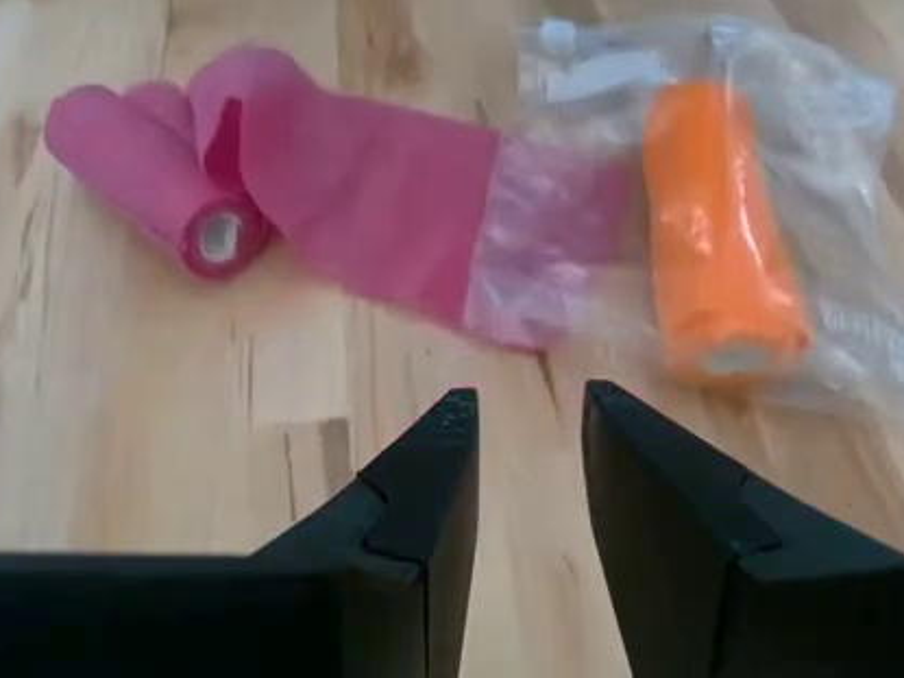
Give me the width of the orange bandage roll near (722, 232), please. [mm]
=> Probably around 41 mm.
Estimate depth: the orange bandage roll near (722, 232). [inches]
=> About 9.0 in from the camera.
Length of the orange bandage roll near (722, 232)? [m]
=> Estimated 0.109 m.
